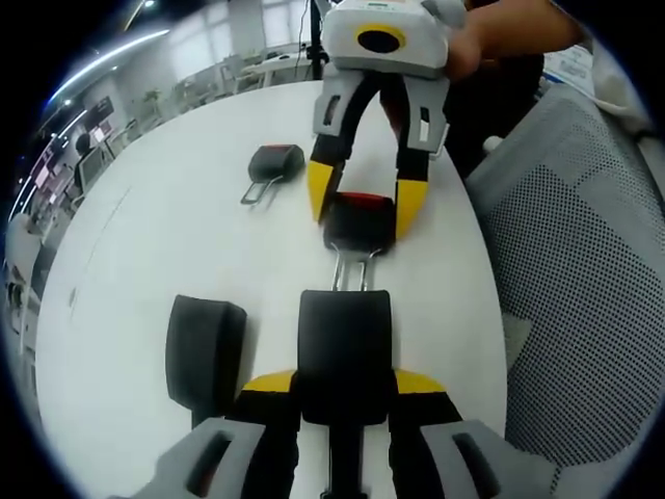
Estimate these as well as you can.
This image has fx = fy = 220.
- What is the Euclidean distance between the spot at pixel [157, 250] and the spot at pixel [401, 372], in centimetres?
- The spot at pixel [157, 250] and the spot at pixel [401, 372] are 24.3 cm apart.
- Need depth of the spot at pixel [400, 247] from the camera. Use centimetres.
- From where the picture was taken, the spot at pixel [400, 247] is about 16.9 cm away.
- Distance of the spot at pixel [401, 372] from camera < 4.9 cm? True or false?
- false
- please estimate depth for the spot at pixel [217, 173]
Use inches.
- In this image, the depth of the spot at pixel [217, 173] is roughly 9.0 in.
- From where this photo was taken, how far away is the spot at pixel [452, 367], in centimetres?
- From the viewpoint of this photo, the spot at pixel [452, 367] is 12.2 cm away.
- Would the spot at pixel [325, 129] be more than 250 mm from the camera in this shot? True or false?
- false
